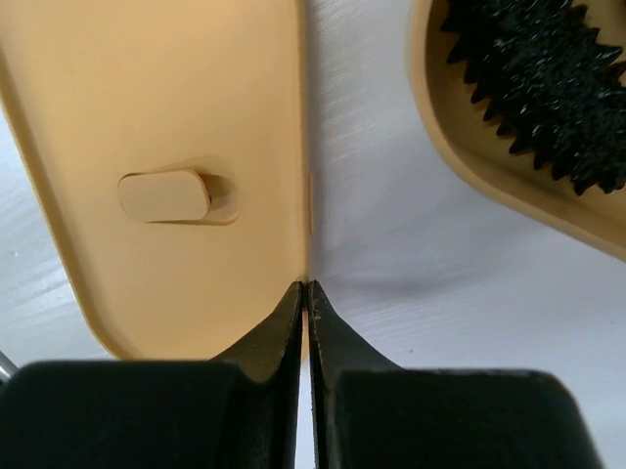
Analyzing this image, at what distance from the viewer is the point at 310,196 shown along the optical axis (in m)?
0.139

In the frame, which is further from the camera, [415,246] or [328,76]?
[415,246]

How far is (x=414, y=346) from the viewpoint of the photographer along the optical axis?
0.167 meters

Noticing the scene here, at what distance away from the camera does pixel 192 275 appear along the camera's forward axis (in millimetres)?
161

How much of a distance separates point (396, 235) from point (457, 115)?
4.9 centimetres

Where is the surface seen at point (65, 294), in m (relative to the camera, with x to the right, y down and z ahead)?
(-0.118, 0.027, 0.181)

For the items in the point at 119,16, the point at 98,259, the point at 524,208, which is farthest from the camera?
the point at 98,259

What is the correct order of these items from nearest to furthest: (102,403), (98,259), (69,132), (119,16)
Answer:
(102,403) → (119,16) → (69,132) → (98,259)

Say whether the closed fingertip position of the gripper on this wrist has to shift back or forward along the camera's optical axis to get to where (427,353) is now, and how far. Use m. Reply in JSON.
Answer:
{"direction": "forward", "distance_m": 0.019}

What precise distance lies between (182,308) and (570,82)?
0.525 ft

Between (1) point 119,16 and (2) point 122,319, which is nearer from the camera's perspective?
(1) point 119,16

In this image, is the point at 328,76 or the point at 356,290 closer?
the point at 328,76

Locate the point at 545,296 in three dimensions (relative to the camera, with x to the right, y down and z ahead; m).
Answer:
(0.090, 0.023, 0.147)

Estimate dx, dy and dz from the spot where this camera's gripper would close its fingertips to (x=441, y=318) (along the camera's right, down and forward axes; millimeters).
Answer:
(57, 13, 9)

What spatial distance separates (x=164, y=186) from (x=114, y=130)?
2.6 centimetres

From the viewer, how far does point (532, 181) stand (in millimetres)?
115

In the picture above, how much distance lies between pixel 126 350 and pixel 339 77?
0.163m

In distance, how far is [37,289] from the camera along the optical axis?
0.182m

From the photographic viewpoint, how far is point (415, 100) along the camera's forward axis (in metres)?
0.120

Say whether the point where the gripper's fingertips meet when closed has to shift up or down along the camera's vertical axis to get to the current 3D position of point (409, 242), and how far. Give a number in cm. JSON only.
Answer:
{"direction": "up", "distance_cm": 1.8}

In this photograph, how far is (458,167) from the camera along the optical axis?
8.7 centimetres

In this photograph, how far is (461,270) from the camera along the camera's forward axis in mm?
146

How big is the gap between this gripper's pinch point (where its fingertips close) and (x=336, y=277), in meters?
0.015

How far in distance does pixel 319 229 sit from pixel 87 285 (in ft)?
0.368

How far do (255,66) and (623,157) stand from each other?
106 mm

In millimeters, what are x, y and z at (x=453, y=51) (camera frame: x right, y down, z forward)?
(37, -50, 101)

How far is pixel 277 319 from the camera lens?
10.3 cm
